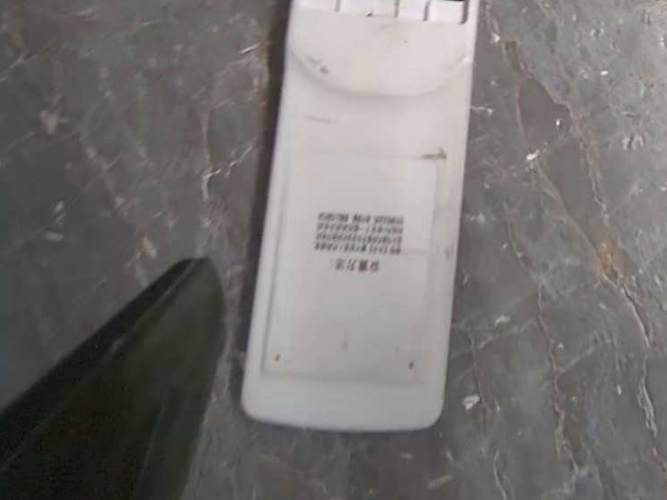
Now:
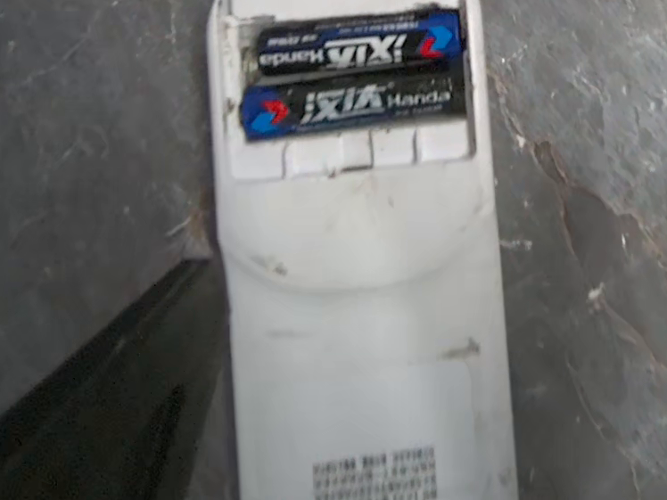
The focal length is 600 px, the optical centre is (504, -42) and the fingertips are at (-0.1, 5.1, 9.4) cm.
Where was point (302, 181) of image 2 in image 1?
[348, 16]
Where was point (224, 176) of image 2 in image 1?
[297, 3]
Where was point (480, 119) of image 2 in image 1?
[472, 2]
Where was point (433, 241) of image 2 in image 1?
[429, 72]
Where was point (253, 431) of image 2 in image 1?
[282, 181]
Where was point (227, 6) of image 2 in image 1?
out of view
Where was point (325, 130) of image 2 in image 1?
out of view
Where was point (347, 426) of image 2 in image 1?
[347, 191]
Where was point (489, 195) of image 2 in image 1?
[470, 55]
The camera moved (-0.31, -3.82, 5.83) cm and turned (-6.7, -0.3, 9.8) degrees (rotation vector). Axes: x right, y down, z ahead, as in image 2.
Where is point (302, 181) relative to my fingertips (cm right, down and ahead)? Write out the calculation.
Match in image 1: (348, 16)
Lens distortion: small
With the camera's turn undone = (348, 16) rotated by (6.7, 0.3, -9.8) degrees = (358, -29)
Parallax in y = -29 - 181 = -210 px
Pixels from centre = -29 - (-42) = 13 px
Depth = (focal length * move down - pixels from centre * move ahead) / parallax = (600 * (-3.82) - 13 * 5.83) / (-210) = (-2292 - 75.79) / (-210) = -2367.79 / (-210) = 11.3 cm
Right of the camera: about -3.8 cm
Down from the camera: about 3.9 cm
From the fingertips = (right, down, depth) - fingertips = (-3.8, 3.9, 11.3) - (-0.1, 5.1, 9.4) = (-3.7, -1.2, 1.9) cm
Between the fingers? no
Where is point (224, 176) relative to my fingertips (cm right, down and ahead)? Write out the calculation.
Match in image 1: (297, 3)
Lens distortion: small
With the camera's turn undone = (297, 3) rotated by (6.7, 0.3, -9.8) degrees = (306, -33)
Parallax in y = -33 - 176 = -209 px
Pixels from centre = -33 - (-42) = 9 px
Depth = (focal length * move down - pixels from centre * move ahead) / parallax = (600 * (-3.82) - 9 * 5.83) / (-209) = (-2292 - 52.47) / (-209) = -2344.47 / (-209) = 11.2 cm
Right of the camera: about -5.3 cm
Down from the camera: about 3.8 cm
From the fingertips = (right, down, depth) - fingertips = (-5.3, 3.8, 11.2) - (-0.1, 5.1, 9.4) = (-5.2, -1.3, 1.8) cm
Between the fingers? no
